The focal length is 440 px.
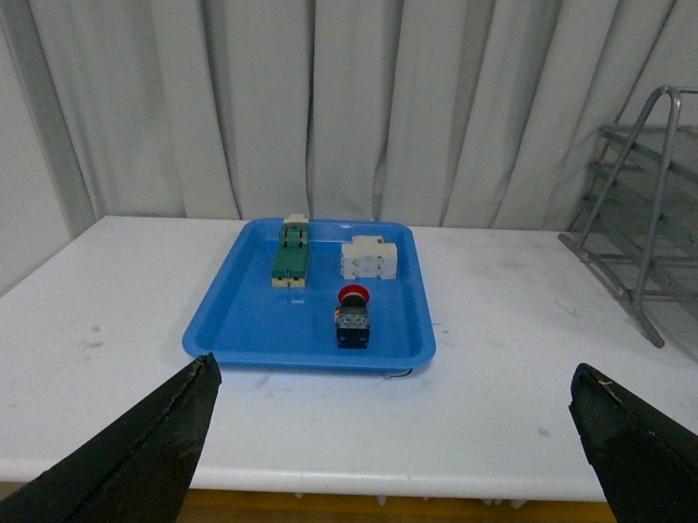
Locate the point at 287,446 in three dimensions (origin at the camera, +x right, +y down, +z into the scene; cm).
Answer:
(-5.4, 15.7, 38.3)

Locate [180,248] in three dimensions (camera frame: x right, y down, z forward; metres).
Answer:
(-0.264, -0.030, 0.683)

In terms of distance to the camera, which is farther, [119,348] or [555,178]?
[555,178]

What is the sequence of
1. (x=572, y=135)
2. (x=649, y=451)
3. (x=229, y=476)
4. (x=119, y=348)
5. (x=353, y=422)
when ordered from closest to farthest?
(x=649, y=451)
(x=229, y=476)
(x=353, y=422)
(x=119, y=348)
(x=572, y=135)

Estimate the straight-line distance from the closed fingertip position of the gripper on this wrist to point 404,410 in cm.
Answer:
34.6

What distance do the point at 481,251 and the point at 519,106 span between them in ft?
0.754

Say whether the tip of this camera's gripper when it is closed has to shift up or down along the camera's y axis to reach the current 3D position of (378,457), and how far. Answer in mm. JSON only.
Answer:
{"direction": "down", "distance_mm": 144}

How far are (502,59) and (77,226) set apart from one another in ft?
2.325

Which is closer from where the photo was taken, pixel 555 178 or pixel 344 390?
pixel 344 390

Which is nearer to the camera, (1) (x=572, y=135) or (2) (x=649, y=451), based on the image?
(2) (x=649, y=451)

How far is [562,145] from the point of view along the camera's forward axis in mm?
666

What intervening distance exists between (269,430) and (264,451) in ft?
0.071

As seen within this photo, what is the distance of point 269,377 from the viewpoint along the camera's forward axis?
45.3 centimetres

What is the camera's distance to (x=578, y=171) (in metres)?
0.696

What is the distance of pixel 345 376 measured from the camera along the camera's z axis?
46.0cm

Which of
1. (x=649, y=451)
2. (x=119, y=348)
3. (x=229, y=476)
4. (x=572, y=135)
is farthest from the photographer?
(x=572, y=135)

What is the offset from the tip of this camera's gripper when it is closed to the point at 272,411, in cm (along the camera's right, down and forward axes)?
(-8.2, 11.6, 31.3)

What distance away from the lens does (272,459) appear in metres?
0.371

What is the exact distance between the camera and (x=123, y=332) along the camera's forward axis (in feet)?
1.657

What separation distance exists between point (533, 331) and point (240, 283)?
386 millimetres

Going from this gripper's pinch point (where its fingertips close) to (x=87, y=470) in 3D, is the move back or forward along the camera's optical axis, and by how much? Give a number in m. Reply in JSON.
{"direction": "back", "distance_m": 0.037}

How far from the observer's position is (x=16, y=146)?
59.1cm

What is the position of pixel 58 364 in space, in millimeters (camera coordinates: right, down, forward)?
(-308, 103, 458)

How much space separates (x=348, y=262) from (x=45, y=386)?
0.373 metres

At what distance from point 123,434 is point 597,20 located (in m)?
0.715

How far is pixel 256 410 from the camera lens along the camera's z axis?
41.5 cm

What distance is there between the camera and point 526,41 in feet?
1.958
